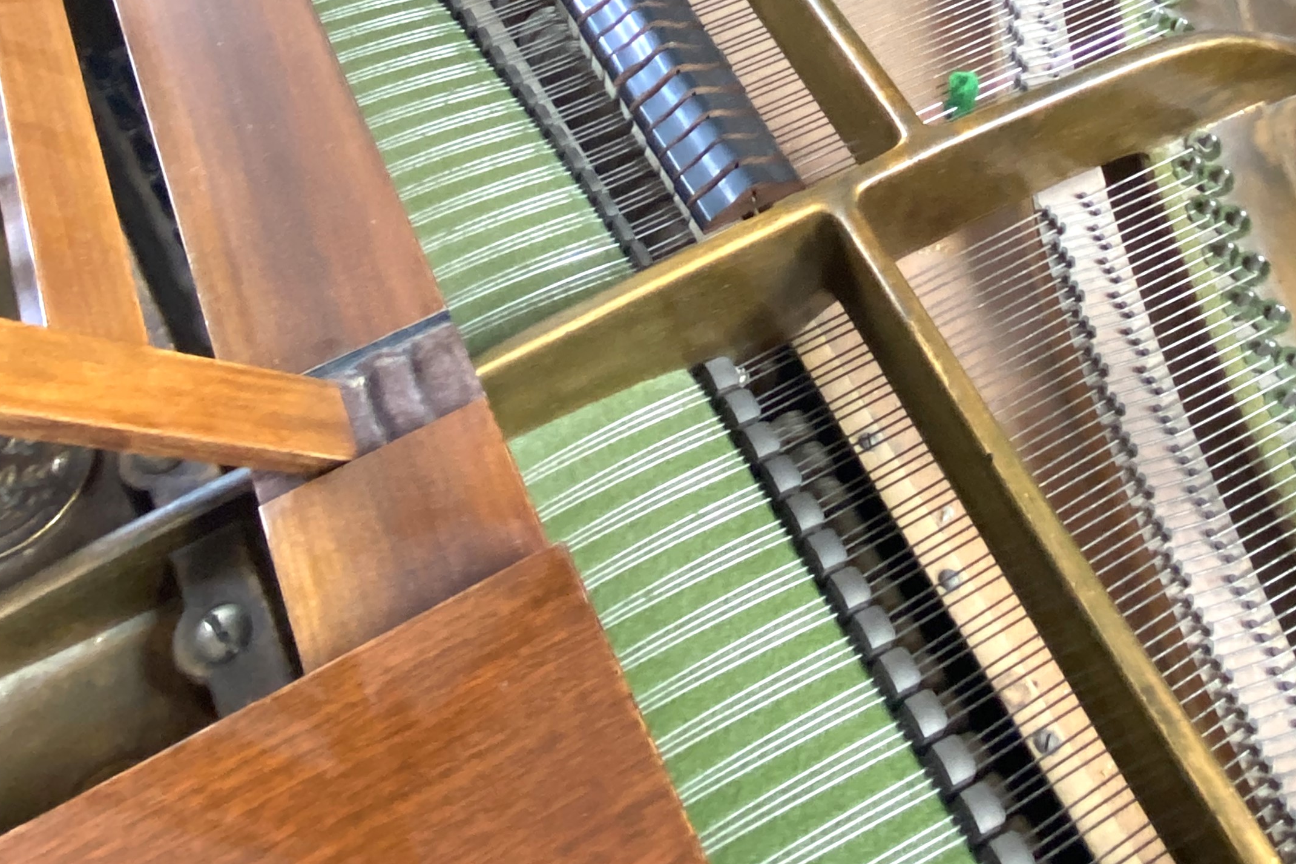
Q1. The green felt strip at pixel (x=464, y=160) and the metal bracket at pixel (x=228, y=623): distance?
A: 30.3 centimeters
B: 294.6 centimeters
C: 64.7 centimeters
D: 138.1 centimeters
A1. A

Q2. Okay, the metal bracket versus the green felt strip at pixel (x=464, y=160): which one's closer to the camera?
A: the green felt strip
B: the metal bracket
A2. B

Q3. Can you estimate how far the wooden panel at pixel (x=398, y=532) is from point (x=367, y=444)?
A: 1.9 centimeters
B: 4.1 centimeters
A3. B

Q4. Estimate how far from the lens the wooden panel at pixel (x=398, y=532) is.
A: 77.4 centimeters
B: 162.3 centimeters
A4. A

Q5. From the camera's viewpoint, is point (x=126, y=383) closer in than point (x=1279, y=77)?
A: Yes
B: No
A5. A

